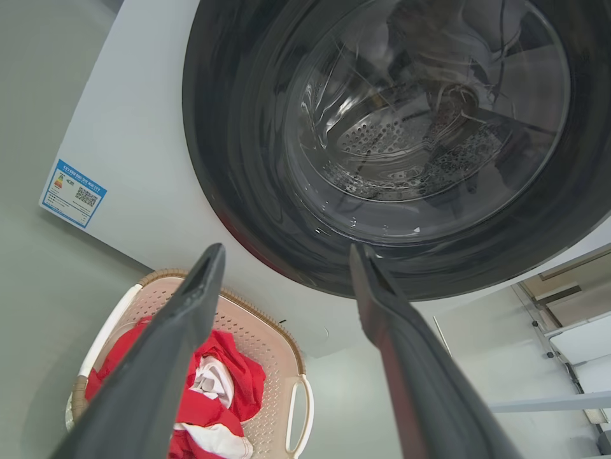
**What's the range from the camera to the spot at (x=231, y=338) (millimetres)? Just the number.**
495

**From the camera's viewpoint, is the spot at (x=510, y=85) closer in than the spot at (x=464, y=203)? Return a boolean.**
True

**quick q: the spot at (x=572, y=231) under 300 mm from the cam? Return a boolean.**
False

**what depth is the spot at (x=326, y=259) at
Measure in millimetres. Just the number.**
423

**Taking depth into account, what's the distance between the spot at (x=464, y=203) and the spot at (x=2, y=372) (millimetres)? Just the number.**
612

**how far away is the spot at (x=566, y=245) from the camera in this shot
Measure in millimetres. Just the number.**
378

